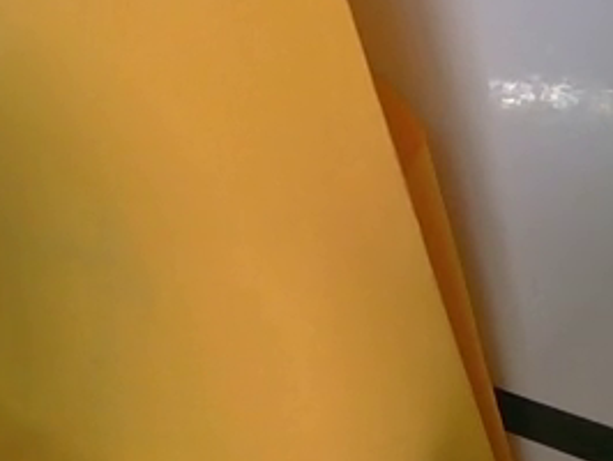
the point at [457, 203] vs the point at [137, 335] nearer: point at [457, 203]
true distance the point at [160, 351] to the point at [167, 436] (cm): 1.2
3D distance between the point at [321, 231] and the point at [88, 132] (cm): 4.6
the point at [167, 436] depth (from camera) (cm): 12.3
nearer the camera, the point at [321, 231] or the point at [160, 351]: point at [321, 231]
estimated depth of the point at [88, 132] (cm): 12.9
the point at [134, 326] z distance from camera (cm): 12.6
